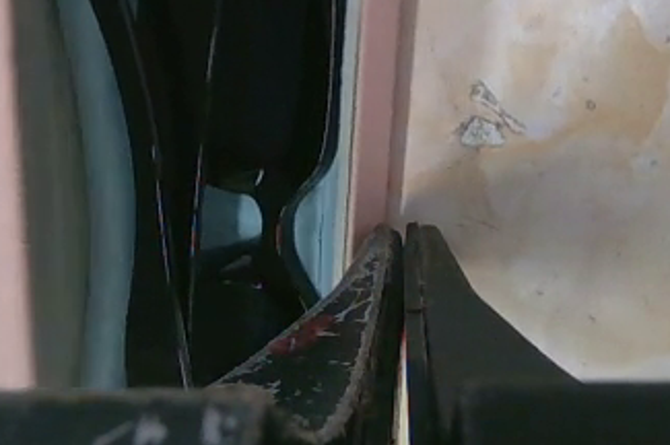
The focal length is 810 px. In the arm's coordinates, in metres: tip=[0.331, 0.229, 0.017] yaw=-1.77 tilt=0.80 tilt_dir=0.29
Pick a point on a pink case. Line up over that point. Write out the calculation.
Pink case: pixel (374, 3)
Where the gripper would land: (419, 234)
Gap right in the picture ≈ -0.005 m
Gap up in the picture ≈ 0.043 m
Picture right, in the arm's axes = (cos(yaw), sin(yaw)) = (cos(-1.77), sin(-1.77)) = (-0.198, -0.980)
Picture up, in the arm's axes = (-sin(yaw), cos(yaw)) = (0.980, -0.198)
Move = gap right × picture right + gap up × picture up = -0.005 × (-0.198, -0.980) + 0.043 × (0.980, -0.198) = (0.043, -0.004) m
Target = tip + move = (0.331, 0.229) + (0.043, -0.004) = (0.374, 0.225) m
Distance to move = √(0.043² + (-0.004)²) = 0.043 m
Lined up to begin with (within 0.02 m)? 0.043 ≥ 0.02, so no
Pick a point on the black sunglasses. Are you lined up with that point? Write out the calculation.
Black sunglasses: pixel (236, 42)
Where the gripper would land: (419, 234)
Gap right in the picture ≈ -0.029 m
Gap up in the picture ≈ 0.036 m
Picture right, in the arm's axes = (cos(yaw), sin(yaw)) = (cos(-1.77), sin(-1.77)) = (-0.198, -0.980)
Picture up, in the arm's axes = (-sin(yaw), cos(yaw)) = (0.980, -0.198)
Move = gap right × picture right + gap up × picture up = -0.029 × (-0.198, -0.980) + 0.036 × (0.980, -0.198) = (0.041, 0.021) m
Target = tip + move = (0.331, 0.229) + (0.041, 0.021) = (0.372, 0.250) m
Distance to move = √(0.041² + 0.021²) = 0.046 m
Lined up (within 0.02 m)? 0.046 ≥ 0.02, so no
